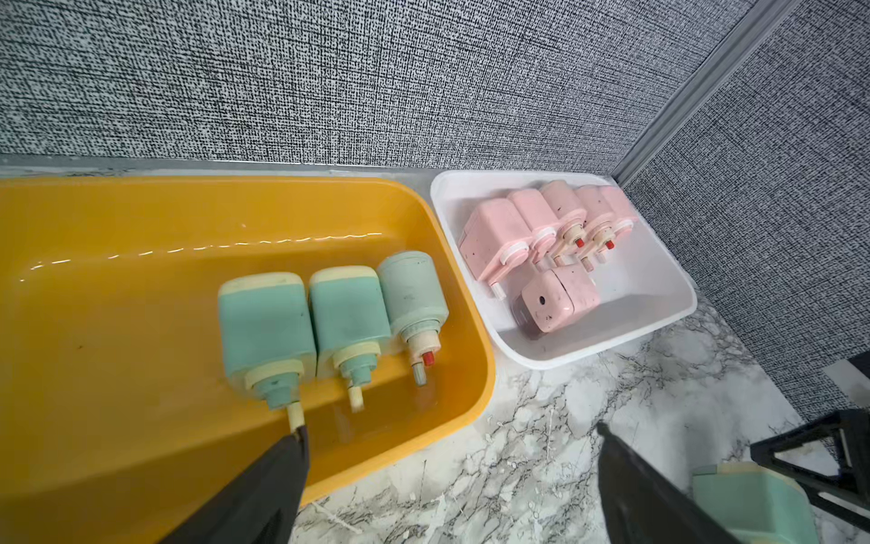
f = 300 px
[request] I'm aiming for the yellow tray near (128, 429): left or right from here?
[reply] Left
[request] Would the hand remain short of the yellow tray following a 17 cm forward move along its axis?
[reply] Nope
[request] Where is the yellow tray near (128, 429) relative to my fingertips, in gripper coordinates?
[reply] Left: 22.1 cm, then down: 9.6 cm, then forward: 8.1 cm
